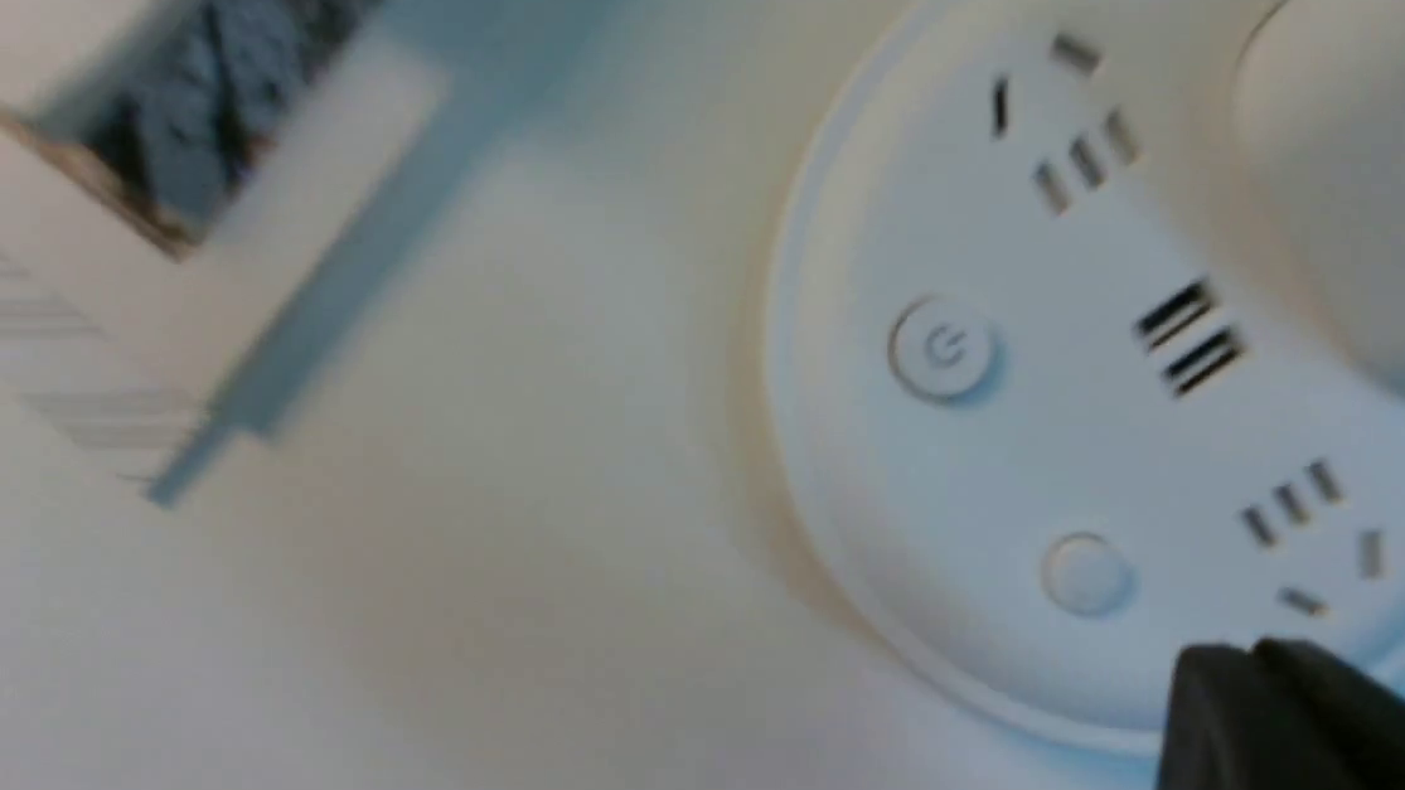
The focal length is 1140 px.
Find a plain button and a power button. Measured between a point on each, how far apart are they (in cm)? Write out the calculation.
Plain button: at (1088, 573), depth ≈ 17.8 cm
Power button: at (944, 347), depth ≈ 17.1 cm
Offset in the image plane ≈ 4.2 cm
Depth offset = 17.8 - 17.1 = 0.7 cm
Distance = √(offset in the image plane² + depth offset²) = √(4.2² + 0.7²) = 4.3 cm
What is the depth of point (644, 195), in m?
0.20
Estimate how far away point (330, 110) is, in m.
0.19
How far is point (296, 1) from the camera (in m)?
0.19
